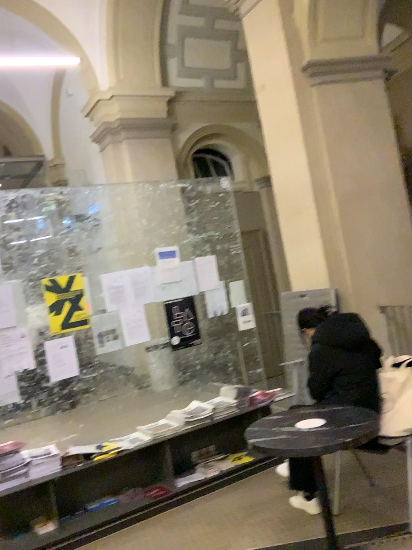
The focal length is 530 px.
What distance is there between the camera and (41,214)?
392cm

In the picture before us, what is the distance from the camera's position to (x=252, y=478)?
387cm

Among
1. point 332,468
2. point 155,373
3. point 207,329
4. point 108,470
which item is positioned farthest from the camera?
point 207,329

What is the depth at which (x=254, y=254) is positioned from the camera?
495 cm

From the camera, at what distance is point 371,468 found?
11.8 feet

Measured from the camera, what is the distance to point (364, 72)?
4739 mm

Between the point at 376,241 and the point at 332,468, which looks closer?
the point at 332,468

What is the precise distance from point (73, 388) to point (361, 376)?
211cm

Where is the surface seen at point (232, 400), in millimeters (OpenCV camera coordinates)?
(217, 1035, 4379)

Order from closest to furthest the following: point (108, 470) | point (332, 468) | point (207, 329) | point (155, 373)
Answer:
point (332, 468)
point (108, 470)
point (155, 373)
point (207, 329)

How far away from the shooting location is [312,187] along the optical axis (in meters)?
4.67

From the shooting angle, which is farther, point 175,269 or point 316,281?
point 316,281

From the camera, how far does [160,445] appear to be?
4086 mm

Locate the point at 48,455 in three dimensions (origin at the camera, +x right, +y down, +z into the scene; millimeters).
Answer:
(-1070, 1226, 3611)

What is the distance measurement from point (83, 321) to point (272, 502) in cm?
185

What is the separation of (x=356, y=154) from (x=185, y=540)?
342cm

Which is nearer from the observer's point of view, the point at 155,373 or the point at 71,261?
the point at 71,261

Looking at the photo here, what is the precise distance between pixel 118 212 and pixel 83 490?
2.11 meters

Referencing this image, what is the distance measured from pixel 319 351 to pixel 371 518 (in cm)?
95

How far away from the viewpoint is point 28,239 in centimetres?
386

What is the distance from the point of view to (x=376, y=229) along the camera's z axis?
475 centimetres

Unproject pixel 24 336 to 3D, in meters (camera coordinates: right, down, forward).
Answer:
(-1.31, 0.44, 3.79)

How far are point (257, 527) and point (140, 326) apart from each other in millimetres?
1755
